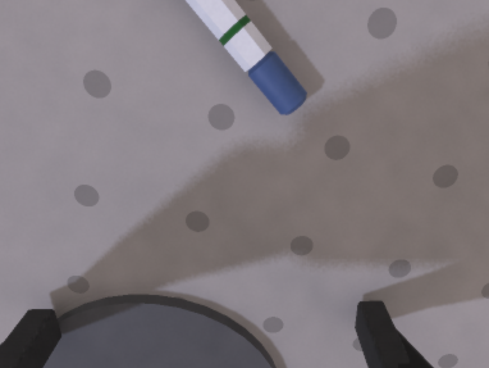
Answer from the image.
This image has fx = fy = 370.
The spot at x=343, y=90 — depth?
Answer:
Estimated at 3.5 in.
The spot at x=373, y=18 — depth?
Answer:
Estimated at 3.3 in.
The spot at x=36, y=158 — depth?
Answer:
Estimated at 4.0 in.
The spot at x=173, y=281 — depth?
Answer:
Estimated at 4.5 in.
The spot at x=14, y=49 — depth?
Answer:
Estimated at 3.5 in.
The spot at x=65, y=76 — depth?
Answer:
Estimated at 3.6 in.
